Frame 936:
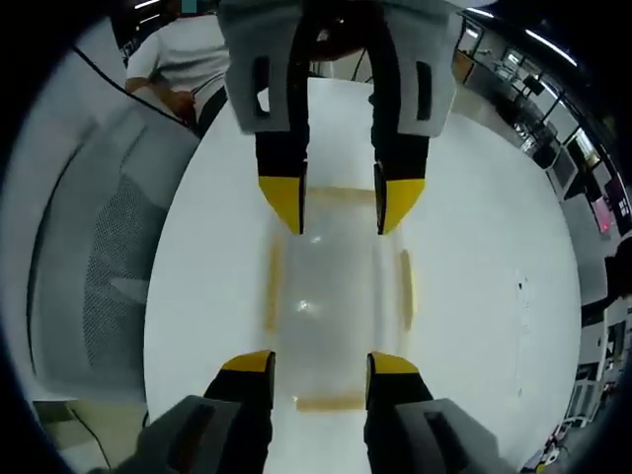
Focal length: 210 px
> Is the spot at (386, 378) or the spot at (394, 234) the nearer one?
The spot at (386, 378), I think.
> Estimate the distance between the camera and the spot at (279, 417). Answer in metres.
Roughly 0.171 m.
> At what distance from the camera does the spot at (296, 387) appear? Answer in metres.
0.185 m from the camera.
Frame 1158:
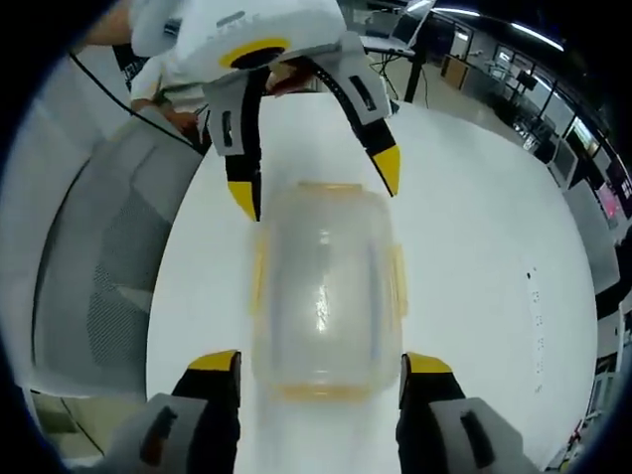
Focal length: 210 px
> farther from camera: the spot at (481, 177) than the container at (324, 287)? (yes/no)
yes
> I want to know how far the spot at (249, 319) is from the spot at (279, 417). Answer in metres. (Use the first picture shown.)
The distance is about 0.117 m.
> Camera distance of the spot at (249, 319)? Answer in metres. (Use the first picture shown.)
The spot at (249, 319) sits about 0.207 m away.
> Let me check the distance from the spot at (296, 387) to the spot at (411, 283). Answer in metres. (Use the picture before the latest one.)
About 0.176 m apart.
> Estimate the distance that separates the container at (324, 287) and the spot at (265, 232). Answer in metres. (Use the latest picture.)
Roughly 0.100 m.
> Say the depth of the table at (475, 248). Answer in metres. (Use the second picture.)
I'd estimate 0.241 m.
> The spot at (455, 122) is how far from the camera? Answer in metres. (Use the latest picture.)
Somewhere near 0.431 m.
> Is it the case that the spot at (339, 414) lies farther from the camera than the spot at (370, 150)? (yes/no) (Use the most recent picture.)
yes
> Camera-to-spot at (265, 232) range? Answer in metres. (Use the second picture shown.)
Estimated at 0.256 m.
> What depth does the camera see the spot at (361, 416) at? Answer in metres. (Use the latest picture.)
The camera is 0.150 m from the spot at (361, 416).
